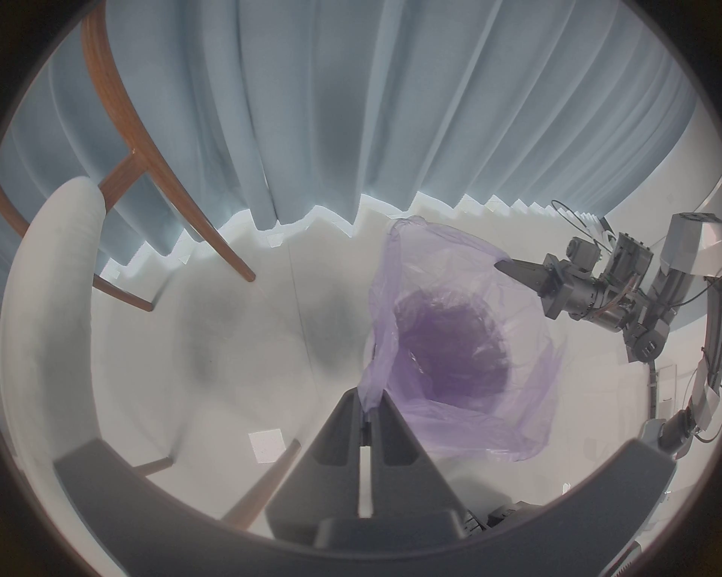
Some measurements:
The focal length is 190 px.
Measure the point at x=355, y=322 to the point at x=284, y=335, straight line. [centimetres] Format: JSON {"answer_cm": 17.6}
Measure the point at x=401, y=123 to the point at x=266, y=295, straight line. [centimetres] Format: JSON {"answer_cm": 54.2}
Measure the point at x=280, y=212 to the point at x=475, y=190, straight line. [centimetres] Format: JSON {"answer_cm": 71.1}
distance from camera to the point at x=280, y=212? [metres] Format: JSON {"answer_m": 0.471}
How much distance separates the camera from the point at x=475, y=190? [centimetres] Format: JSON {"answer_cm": 64.9}
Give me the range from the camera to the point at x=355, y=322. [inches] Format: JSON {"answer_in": 18.9}
